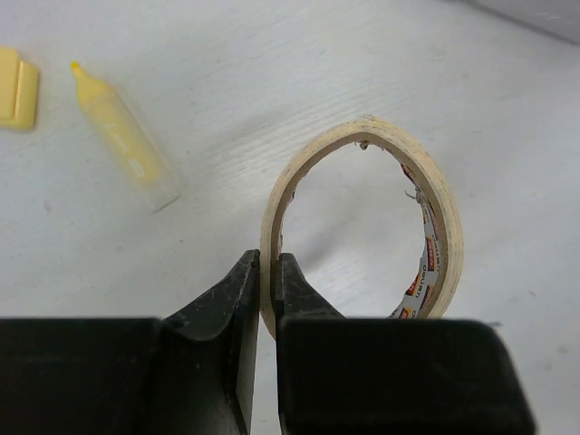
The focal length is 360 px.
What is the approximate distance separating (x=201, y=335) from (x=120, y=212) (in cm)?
19.9

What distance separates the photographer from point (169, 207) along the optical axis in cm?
24.1

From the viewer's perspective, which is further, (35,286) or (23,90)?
(35,286)

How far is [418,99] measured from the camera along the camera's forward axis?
0.248 metres

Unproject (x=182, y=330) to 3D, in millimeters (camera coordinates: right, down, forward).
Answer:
(-20, 22, 70)

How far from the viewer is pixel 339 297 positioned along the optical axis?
0.250 metres

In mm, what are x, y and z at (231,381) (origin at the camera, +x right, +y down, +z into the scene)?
(-11, 36, 79)

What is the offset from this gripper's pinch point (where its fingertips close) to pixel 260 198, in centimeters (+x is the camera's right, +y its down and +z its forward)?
(-1.0, -3.2, 9.5)

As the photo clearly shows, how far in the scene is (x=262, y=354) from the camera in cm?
24.8

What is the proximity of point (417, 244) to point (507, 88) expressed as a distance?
0.128 metres

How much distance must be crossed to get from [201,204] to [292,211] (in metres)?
0.062

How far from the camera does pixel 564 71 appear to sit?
25.2cm

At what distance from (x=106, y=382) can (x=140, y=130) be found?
0.231 metres

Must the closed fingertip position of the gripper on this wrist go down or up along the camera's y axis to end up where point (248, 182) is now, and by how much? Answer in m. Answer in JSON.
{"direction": "up", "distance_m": 0.043}

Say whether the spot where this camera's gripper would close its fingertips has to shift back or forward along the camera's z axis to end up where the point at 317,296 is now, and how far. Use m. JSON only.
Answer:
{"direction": "back", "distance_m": 0.053}

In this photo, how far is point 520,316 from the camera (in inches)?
10.12

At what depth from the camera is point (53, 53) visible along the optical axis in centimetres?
23.3

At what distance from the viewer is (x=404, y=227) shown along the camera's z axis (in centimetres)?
25.0

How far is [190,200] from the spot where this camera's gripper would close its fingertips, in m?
0.113

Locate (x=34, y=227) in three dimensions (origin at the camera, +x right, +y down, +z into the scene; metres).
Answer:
(-0.167, 0.005, 0.237)

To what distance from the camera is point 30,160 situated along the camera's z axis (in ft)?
0.771

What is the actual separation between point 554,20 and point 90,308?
0.357 meters

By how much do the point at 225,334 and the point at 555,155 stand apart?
0.939ft

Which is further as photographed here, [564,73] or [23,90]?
[564,73]
